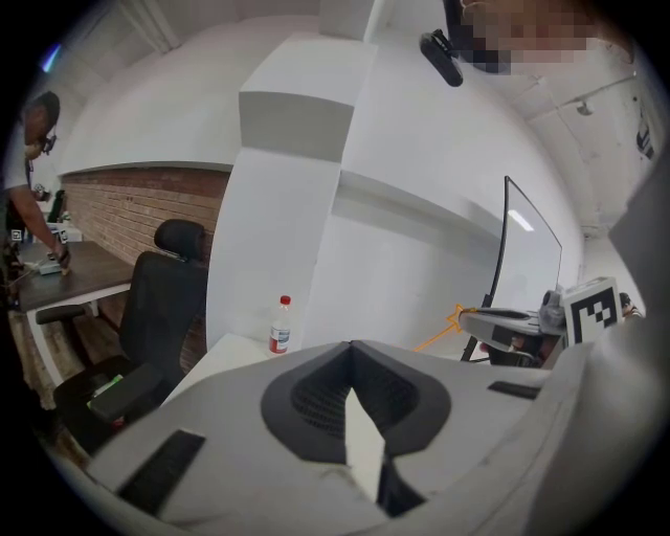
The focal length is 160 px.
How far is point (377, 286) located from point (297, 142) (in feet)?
2.213

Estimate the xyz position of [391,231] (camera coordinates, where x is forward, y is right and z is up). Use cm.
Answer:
(72.0, 24.9, 16.0)

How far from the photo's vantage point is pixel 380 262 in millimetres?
730

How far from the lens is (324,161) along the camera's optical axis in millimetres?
484

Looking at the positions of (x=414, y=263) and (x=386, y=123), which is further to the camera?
(x=414, y=263)

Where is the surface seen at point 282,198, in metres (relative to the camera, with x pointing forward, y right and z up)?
(0.484, -0.187, 0.223)

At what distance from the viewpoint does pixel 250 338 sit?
1.700 feet

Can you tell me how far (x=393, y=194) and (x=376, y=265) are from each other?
1.076 ft

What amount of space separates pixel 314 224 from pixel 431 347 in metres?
0.978

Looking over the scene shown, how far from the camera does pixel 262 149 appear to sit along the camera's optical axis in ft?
1.484

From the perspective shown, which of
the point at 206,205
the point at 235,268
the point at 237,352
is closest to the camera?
the point at 237,352

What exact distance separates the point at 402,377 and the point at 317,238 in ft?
1.577

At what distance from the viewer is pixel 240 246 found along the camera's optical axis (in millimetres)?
488

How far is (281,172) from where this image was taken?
47.2cm

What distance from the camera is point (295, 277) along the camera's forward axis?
1.695ft

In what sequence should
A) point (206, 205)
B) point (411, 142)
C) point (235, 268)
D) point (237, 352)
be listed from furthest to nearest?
point (206, 205) → point (411, 142) → point (235, 268) → point (237, 352)

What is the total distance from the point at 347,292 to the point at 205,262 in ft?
2.275

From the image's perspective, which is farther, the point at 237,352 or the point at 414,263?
the point at 414,263

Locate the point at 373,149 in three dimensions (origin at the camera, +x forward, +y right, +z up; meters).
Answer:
(0.524, 0.134, 0.452)

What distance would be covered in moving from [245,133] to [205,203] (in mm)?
418

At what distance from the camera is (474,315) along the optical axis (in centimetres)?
15.3

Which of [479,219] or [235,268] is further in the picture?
[479,219]

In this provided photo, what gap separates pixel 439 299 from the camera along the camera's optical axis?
79.8 centimetres
